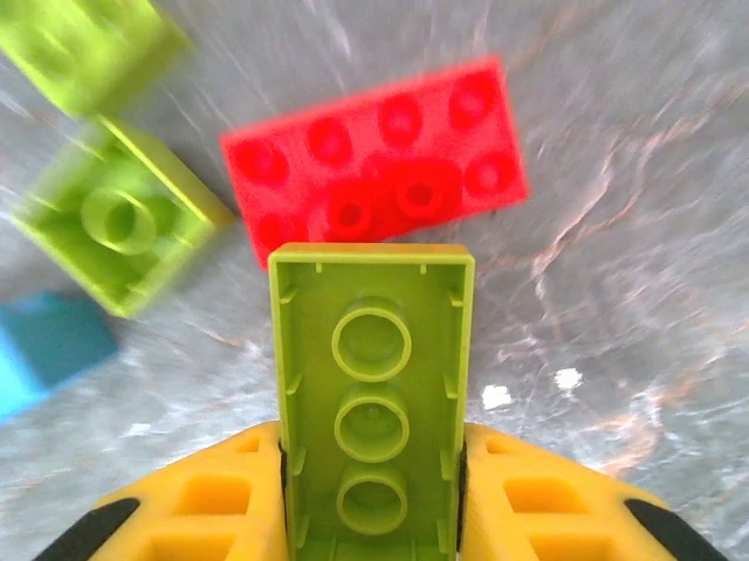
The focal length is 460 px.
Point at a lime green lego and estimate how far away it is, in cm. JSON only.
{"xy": [372, 316], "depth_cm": 8.0}
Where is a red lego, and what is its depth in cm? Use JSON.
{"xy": [372, 166], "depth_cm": 10.1}
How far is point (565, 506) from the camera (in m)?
0.065
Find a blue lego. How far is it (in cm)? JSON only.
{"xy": [55, 336], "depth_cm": 11.0}
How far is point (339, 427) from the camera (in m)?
0.080
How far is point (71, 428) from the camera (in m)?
0.134
